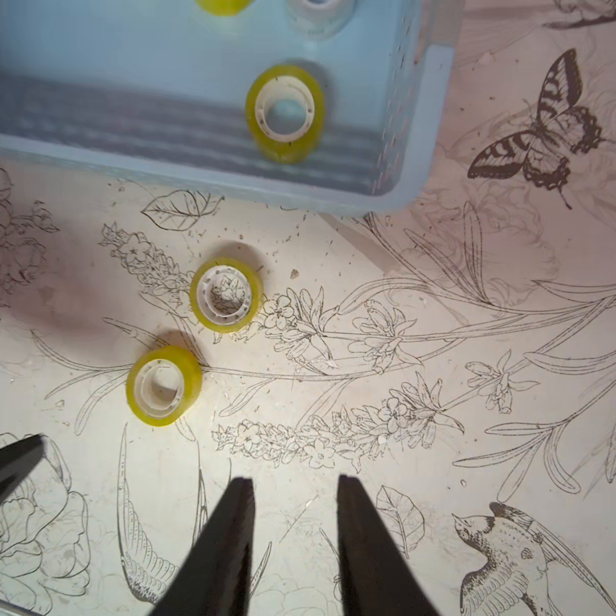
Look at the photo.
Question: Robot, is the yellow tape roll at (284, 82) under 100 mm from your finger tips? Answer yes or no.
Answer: no

